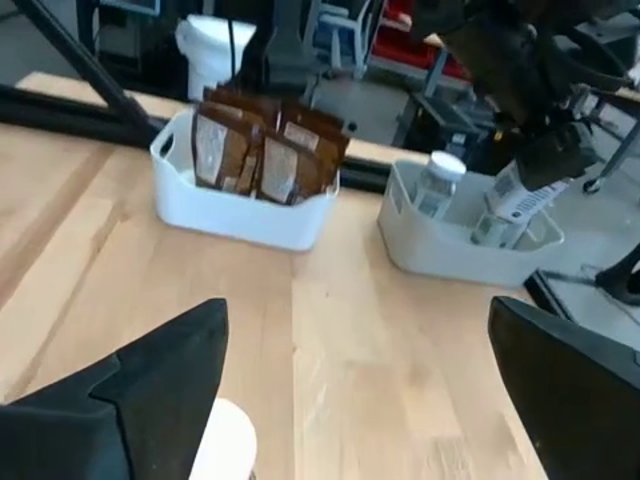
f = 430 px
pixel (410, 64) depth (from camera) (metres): 3.676
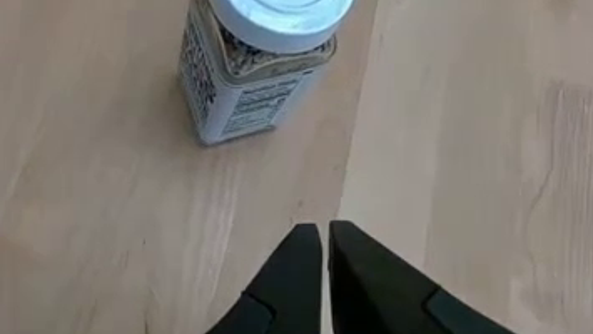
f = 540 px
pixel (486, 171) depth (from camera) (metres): 0.289
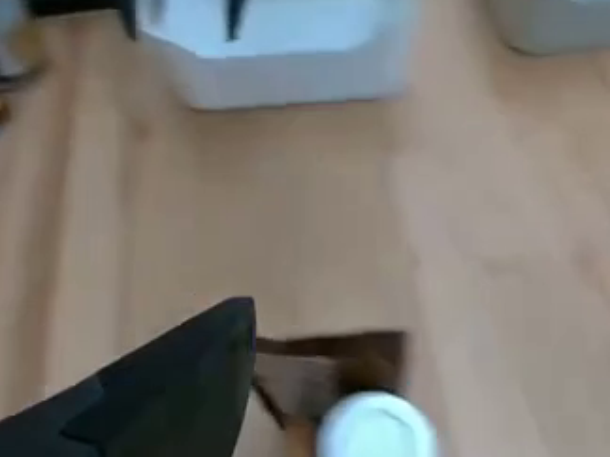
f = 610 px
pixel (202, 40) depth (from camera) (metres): 0.526
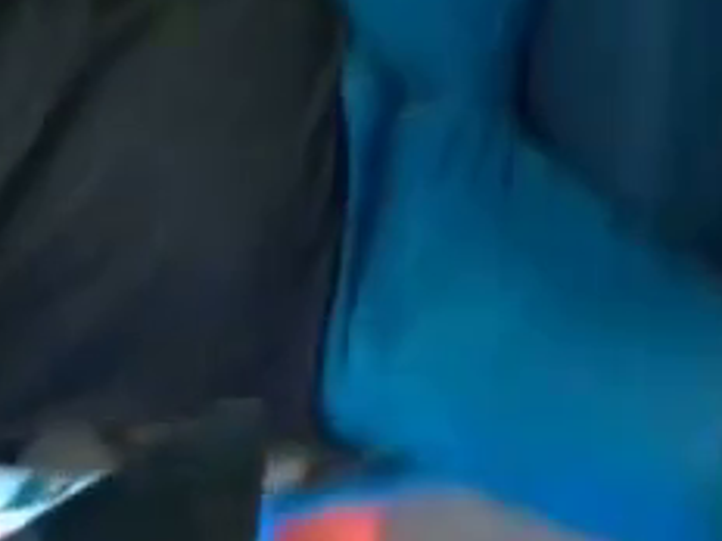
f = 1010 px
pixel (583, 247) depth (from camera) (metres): 0.416
